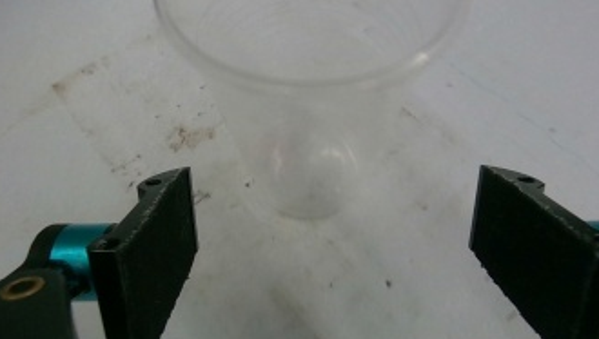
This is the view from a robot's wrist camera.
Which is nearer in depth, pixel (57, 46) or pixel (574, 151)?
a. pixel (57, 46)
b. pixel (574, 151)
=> b
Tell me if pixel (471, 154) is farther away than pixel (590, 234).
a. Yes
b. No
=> a
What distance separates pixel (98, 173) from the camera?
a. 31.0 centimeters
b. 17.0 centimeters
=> b
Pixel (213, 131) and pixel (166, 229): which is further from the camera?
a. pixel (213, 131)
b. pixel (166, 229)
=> a
